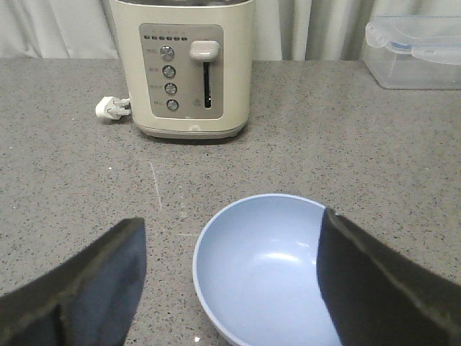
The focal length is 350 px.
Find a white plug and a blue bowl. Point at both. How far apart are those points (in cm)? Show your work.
White plug: pixel (111, 107), depth ~ 46.9 cm
Blue bowl: pixel (255, 266), depth ~ 30.8 cm
Difference in the image plane ~ 24.0 cm
Depth difference = 46.9 - 30.8 = 16.1 cm
Total distance = sqrt(difference in the image plane**2 + depth difference**2) = sqrt(24.0**2 + 16.1**2) = 28.9 cm
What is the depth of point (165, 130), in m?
0.43
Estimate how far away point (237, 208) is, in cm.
30.3
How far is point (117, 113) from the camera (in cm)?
47.5
